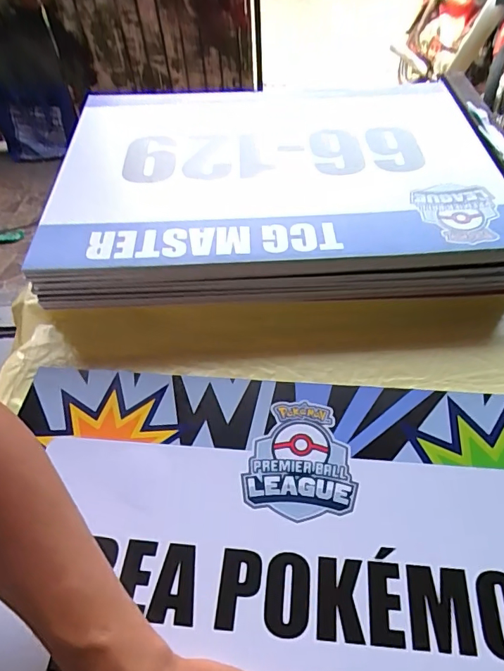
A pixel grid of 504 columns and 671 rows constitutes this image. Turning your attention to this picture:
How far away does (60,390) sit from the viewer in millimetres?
496

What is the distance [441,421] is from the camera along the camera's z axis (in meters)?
0.45

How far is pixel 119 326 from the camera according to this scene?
558 mm

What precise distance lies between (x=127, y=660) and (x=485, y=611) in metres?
0.27

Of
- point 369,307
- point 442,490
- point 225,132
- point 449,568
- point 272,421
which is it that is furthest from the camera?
point 225,132

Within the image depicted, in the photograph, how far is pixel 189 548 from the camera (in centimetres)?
39.5

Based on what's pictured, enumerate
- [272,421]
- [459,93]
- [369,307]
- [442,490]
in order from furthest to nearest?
[459,93] > [369,307] > [272,421] > [442,490]

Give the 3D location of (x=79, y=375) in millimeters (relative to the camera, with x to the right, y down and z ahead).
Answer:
(-188, 44, 509)

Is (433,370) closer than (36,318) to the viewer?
Yes

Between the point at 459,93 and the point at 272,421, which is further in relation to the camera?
the point at 459,93

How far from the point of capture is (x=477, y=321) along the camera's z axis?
565mm

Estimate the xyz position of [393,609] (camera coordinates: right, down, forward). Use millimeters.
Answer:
(114, 220, 359)

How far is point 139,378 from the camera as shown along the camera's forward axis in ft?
1.65

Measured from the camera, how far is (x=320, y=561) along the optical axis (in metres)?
0.38

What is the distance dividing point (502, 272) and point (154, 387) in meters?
0.43

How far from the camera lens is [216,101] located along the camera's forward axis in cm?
74.2

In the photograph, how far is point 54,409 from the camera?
0.49m

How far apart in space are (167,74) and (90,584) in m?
2.75

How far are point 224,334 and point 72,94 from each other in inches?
97.57

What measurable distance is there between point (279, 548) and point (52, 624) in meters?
0.18

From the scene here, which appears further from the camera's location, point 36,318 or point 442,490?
point 36,318

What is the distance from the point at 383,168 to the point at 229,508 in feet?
1.64

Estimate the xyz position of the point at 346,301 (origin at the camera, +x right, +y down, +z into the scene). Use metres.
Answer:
(0.118, -0.043, 0.569)
